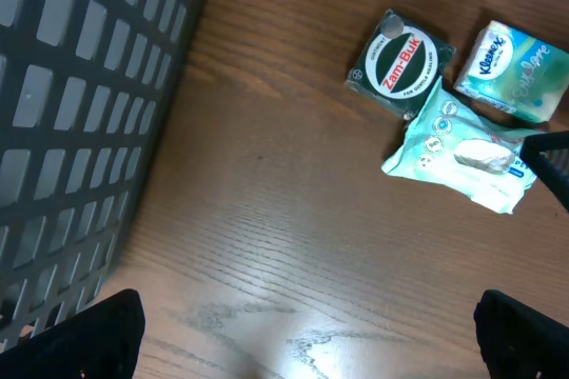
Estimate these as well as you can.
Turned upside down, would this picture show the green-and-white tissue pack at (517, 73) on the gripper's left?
yes
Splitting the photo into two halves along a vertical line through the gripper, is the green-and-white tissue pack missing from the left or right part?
left
